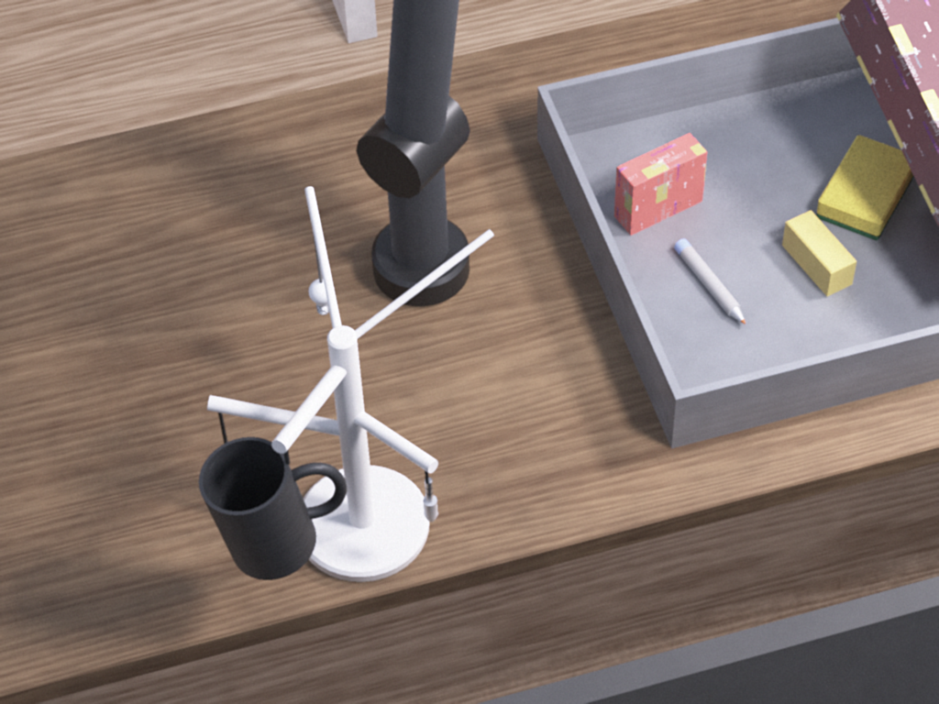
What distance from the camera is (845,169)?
2086mm

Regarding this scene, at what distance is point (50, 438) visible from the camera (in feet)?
6.39

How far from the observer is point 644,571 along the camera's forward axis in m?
2.68

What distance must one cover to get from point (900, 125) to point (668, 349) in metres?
0.29

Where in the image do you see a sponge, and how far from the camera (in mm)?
(866, 188), 2070 mm

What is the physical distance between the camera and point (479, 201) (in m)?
2.11

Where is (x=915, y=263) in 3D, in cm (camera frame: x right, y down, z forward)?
(42.8, -8.5, 204.6)

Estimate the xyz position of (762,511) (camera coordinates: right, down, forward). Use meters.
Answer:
(0.375, 0.205, 2.730)

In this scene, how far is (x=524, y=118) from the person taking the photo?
2.18m

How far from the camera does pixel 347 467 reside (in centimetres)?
179.2

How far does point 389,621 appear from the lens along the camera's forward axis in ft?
8.68

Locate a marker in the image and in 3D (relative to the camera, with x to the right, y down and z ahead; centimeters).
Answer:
(709, 280), at (22.7, -6.8, 202.2)

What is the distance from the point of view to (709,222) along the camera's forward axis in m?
2.08

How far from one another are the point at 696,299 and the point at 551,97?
0.26 meters

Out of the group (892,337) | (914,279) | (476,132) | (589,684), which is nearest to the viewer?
(589,684)

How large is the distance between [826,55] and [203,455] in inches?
30.08

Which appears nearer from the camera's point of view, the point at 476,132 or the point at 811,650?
the point at 811,650

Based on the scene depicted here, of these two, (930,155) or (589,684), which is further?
(930,155)

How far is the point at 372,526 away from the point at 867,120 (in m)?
0.69
